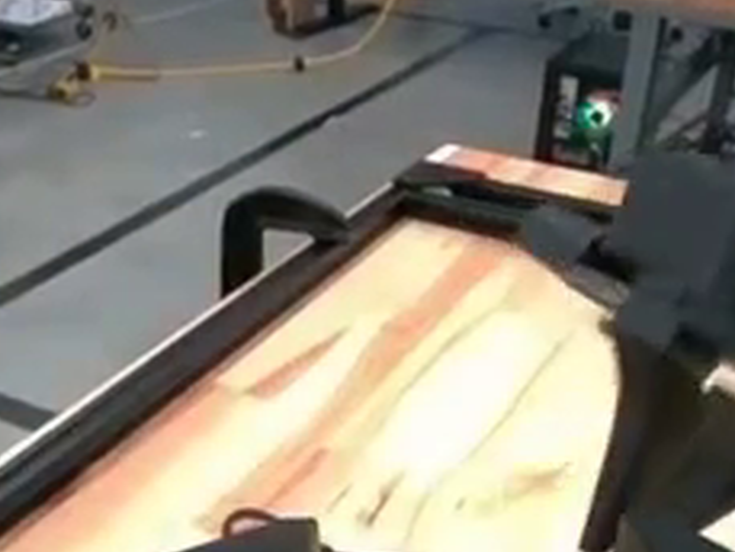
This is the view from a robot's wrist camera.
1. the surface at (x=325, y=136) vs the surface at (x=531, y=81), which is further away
surface at (x=531, y=81)
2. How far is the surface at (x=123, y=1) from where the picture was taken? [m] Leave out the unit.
5.04
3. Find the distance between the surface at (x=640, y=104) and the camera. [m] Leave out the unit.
2.26
